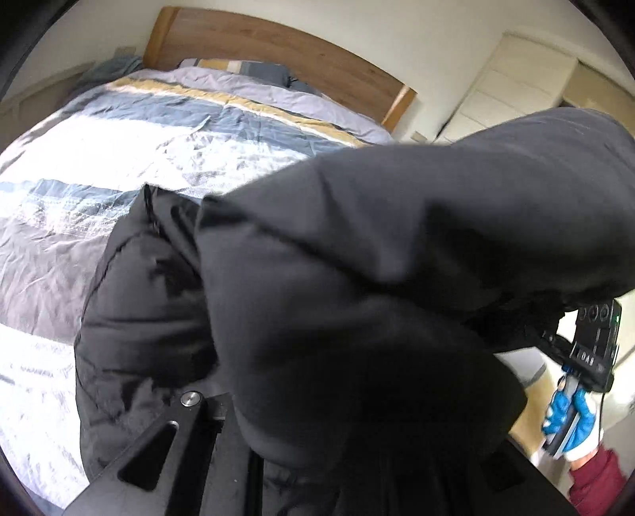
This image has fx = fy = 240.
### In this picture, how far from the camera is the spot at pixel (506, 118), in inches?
around 45.8in

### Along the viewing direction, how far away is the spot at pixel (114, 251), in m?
around 0.140m

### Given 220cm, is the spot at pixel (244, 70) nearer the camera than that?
yes

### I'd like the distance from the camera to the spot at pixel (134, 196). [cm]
around 27.5cm

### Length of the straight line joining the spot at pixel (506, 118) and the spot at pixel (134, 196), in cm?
around 213.7cm

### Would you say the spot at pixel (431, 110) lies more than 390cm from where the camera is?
no

